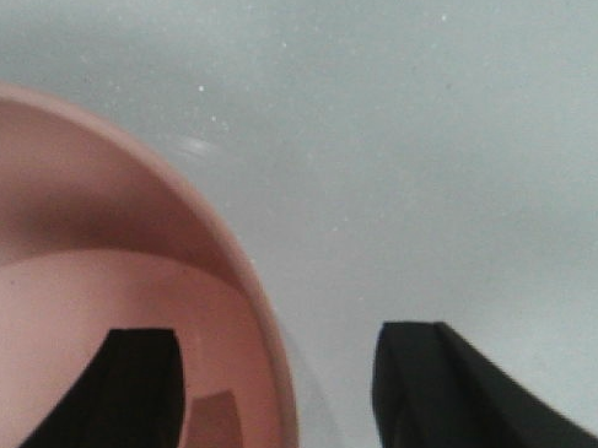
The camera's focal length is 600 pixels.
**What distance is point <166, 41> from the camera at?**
16.2 centimetres

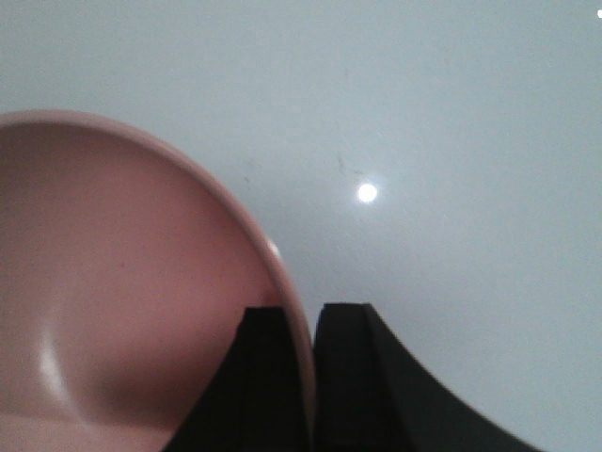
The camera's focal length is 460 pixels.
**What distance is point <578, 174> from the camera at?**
33.3 centimetres

